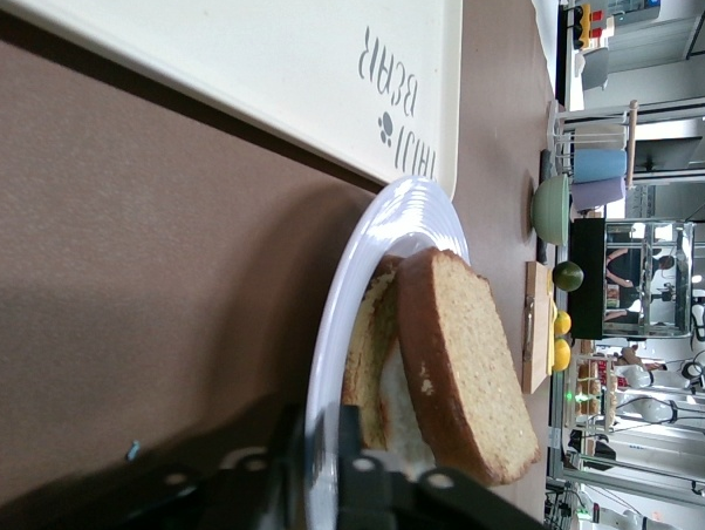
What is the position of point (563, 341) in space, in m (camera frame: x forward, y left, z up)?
(1.079, -0.505, -0.184)

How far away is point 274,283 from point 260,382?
0.039 meters

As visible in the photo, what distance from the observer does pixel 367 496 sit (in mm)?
102

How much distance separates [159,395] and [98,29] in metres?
0.101

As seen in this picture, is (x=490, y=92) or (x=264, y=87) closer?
(x=264, y=87)

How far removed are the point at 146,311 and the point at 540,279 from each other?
2.755 feet

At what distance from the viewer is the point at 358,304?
18.5cm

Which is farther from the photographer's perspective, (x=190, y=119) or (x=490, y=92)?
(x=490, y=92)

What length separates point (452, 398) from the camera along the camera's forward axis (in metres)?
0.168

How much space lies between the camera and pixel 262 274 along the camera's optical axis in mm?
176

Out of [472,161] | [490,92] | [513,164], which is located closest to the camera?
[472,161]

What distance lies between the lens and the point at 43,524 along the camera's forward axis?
10.6 centimetres

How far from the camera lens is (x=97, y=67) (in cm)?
11.7

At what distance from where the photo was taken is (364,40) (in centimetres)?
24.4

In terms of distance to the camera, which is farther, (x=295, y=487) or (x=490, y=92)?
(x=490, y=92)

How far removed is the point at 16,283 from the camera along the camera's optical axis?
0.330ft

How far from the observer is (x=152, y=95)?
0.432 feet

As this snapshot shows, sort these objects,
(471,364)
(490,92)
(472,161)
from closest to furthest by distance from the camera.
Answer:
(471,364) → (472,161) → (490,92)

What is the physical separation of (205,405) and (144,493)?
4.8 centimetres

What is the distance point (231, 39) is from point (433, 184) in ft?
0.408

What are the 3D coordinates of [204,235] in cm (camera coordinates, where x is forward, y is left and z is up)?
(14.9, 4.9, 1.0)

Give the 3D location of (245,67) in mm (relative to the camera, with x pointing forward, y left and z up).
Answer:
(163, 38, 71)
